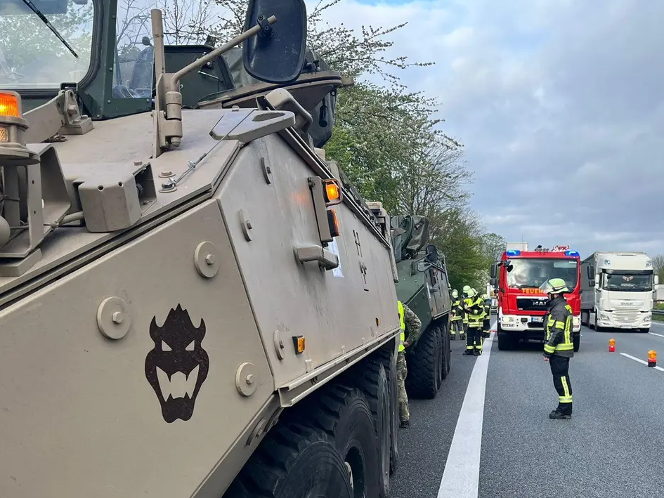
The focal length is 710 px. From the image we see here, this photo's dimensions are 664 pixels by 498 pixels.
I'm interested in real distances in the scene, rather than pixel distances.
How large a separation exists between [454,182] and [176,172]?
37.8 metres

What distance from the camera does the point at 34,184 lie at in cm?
173

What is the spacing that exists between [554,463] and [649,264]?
26013 mm

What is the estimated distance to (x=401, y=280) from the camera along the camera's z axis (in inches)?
424

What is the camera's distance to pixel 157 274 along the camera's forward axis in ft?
6.28

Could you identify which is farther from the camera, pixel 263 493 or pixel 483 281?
pixel 483 281

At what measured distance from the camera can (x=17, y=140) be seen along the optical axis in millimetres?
1680

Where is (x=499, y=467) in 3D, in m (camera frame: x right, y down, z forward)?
(1.56, 2.05, 6.50)

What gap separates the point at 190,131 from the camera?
2.68 meters

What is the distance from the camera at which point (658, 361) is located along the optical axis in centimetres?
1559

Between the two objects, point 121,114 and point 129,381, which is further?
point 121,114

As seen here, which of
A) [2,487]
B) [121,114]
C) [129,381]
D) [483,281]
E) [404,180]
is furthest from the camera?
[483,281]

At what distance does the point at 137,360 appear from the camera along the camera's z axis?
1802 millimetres

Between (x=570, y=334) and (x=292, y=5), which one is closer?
(x=292, y=5)

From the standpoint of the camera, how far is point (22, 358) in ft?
5.09

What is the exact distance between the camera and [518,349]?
20.0 metres

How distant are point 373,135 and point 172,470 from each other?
49.1 ft

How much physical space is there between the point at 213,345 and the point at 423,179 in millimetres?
28754

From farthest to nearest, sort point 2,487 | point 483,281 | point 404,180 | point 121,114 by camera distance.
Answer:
point 483,281 > point 404,180 > point 121,114 > point 2,487

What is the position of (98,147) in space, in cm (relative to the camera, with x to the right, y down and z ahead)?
(-79, -35, 256)

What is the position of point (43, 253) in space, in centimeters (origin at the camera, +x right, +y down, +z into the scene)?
(-65, 1, 172)

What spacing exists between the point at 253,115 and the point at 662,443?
6.36 meters

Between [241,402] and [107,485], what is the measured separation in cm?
51
